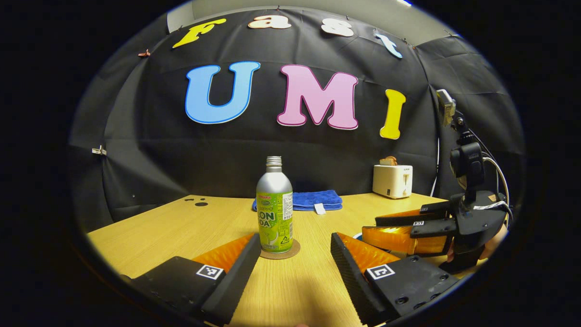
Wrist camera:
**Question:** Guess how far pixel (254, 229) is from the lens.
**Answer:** Pixel (254, 229) has a depth from the camera of 33 centimeters.

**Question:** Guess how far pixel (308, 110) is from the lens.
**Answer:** Pixel (308, 110) has a depth from the camera of 58 centimeters.

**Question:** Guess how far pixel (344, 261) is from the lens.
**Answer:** Pixel (344, 261) has a depth from the camera of 9 centimeters.

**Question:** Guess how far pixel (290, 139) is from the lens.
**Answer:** Pixel (290, 139) has a depth from the camera of 58 centimeters.

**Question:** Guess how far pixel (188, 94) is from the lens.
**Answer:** Pixel (188, 94) has a depth from the camera of 50 centimeters.

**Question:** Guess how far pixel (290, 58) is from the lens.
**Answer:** Pixel (290, 58) has a depth from the camera of 54 centimeters.

